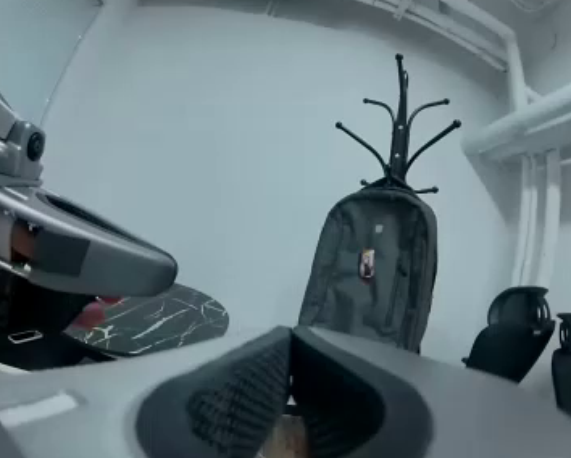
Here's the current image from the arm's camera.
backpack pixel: 373,270
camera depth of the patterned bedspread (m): Can't see any patterned bedspread
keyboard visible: False
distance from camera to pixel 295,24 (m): 1.36
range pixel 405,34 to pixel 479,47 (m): 0.57
